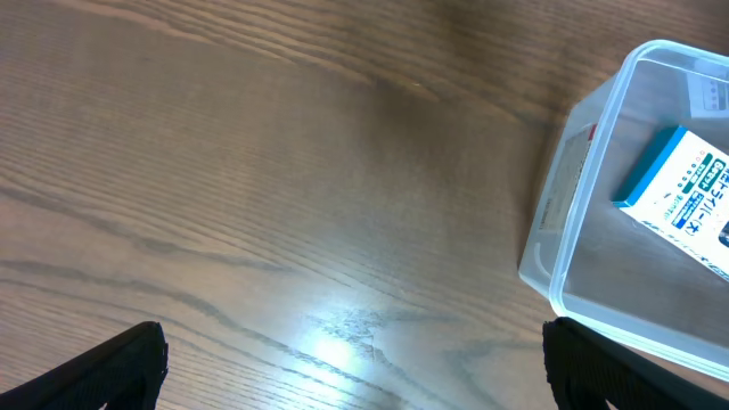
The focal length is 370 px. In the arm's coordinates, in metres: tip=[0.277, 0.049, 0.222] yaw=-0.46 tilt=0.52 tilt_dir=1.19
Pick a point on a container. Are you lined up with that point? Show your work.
Container: at (619, 280)
Where the gripper would land: (376, 259)
Offset right in the picture ≈ 0.209 m
Offset up in the picture ≈ -0.015 m
Picture right, in the arm's axes = (cos(yaw), sin(yaw)) = (cos(-0.46), sin(-0.46)) = (0.896, -0.444)
Picture up, in the arm's axes = (-sin(yaw), cos(yaw)) = (0.444, 0.896)
Move = offset right × picture right + offset up × picture up = 0.209 × (0.896, -0.444) + (-0.015) × (0.444, 0.896) = (0.181, -0.106) m
Goal = tip + move = (0.277, 0.049) + (0.181, -0.106) = (0.458, -0.057) m
Distance to move = √(0.181² + (-0.106)²) = 0.210 m
Lined up (within 0.02 m)? 0.210 ≥ 0.02, so no
